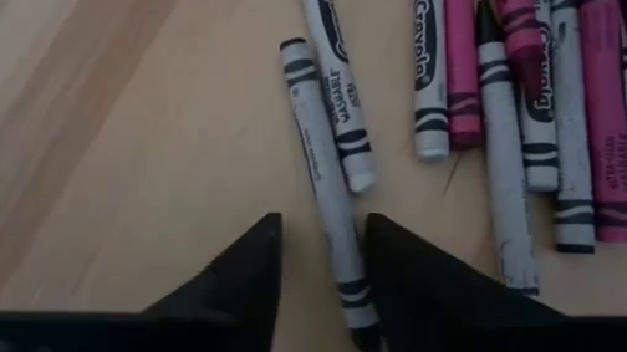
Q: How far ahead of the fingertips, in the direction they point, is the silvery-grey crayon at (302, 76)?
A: Looks like 0.7 centimeters.
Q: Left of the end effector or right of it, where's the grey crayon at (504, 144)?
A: Right, no doubt.
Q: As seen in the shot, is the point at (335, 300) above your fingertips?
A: No.
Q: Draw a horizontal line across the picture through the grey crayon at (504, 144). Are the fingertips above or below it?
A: In the picture, the fingertips are below the grey crayon at (504, 144).
